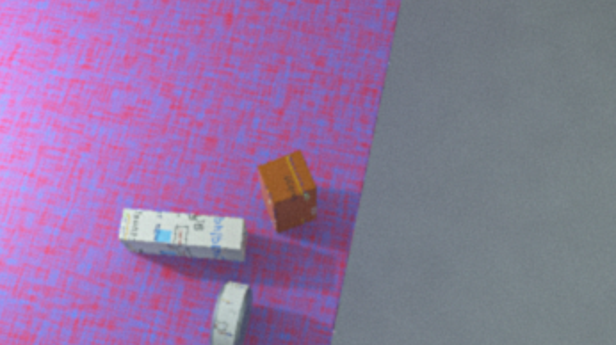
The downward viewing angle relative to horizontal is 70 degrees.
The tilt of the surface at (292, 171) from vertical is 90 degrees.
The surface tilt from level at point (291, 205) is 89 degrees.
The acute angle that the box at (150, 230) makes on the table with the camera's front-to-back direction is 85 degrees.
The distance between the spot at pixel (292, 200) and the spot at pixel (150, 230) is 0.19 m.
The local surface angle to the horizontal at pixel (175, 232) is 0 degrees.
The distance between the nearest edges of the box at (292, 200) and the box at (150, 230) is 0.04 m.
